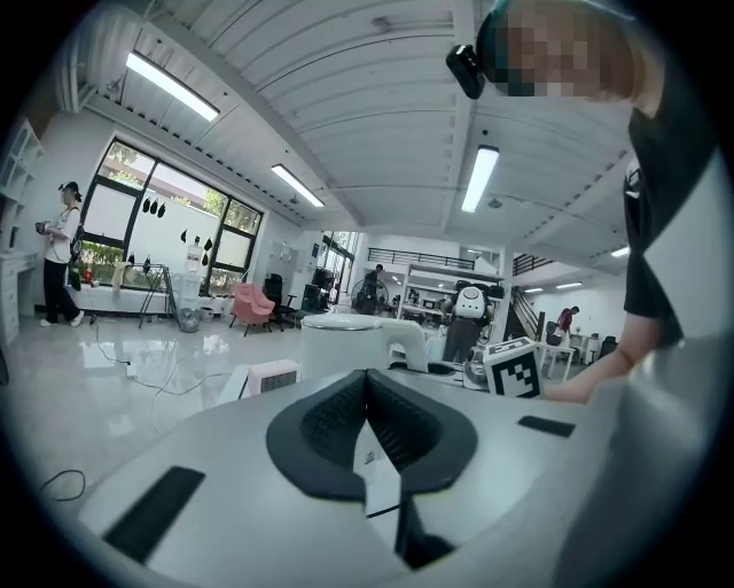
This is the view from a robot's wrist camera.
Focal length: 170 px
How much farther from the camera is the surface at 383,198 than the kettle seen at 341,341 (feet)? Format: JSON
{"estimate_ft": 9.0}
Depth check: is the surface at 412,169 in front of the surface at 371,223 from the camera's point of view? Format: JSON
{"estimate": true}
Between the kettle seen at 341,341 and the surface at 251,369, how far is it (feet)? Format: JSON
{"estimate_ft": 1.0}
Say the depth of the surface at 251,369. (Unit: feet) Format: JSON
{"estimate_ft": 1.2}
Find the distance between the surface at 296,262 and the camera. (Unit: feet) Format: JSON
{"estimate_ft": 14.1}
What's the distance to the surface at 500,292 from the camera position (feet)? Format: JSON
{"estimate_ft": 9.1}
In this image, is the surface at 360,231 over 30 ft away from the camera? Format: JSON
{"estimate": false}
